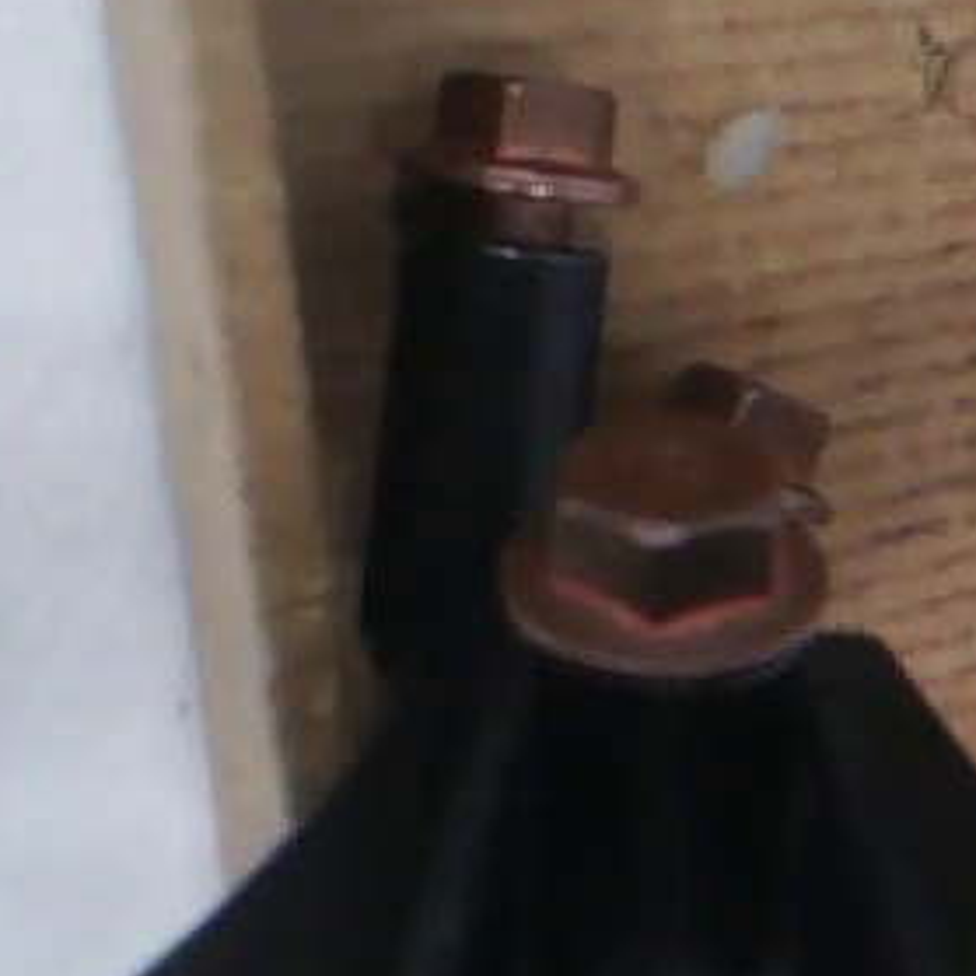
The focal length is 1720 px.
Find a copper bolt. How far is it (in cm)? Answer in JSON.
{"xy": [519, 141], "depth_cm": 14.2}
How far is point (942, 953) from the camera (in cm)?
7.7
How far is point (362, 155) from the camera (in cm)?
15.1
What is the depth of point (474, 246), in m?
0.139
